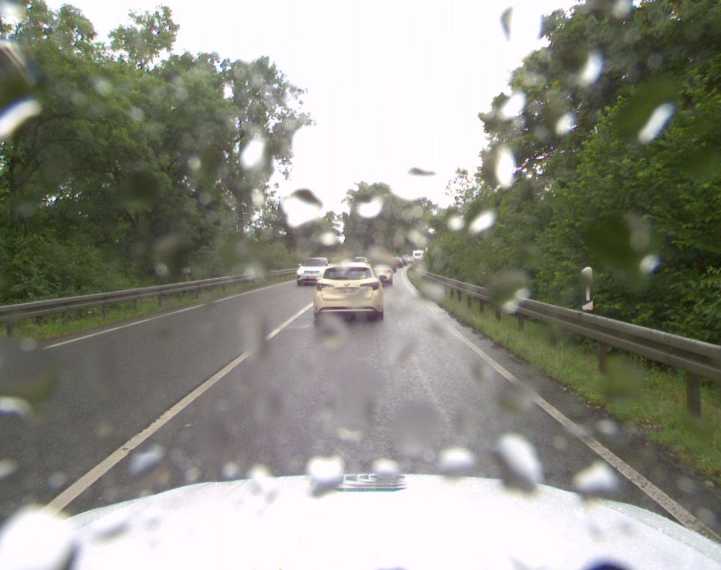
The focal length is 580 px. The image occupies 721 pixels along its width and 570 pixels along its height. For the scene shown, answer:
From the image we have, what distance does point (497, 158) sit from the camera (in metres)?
19.2

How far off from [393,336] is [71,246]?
1383cm

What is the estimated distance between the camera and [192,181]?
31.8 meters

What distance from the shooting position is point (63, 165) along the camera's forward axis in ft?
81.1

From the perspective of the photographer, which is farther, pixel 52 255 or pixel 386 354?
pixel 52 255

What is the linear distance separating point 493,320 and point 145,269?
1819cm

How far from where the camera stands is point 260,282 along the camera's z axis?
34311 millimetres

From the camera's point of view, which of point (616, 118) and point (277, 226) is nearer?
point (616, 118)

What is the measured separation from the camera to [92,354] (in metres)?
9.38

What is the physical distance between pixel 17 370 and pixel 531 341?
791cm

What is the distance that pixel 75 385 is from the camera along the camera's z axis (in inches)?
278

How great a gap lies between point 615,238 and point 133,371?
24.8 ft

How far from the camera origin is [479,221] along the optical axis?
27.6m

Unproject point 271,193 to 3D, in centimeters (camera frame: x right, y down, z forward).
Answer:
(-1091, -1111, 7002)

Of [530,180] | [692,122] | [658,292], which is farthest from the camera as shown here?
[530,180]

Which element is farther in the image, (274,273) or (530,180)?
(274,273)

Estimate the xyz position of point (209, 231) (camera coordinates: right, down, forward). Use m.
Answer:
(-9.81, -3.40, 37.03)

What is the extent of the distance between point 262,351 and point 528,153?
511 inches

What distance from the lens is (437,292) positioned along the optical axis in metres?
24.0

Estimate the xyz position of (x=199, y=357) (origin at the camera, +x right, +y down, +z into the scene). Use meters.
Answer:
(-2.56, 1.12, 9.17)

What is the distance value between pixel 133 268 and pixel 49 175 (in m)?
6.01

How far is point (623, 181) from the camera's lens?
9.00 m

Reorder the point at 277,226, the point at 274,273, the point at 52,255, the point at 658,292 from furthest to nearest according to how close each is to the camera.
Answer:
the point at 277,226 > the point at 274,273 > the point at 52,255 > the point at 658,292
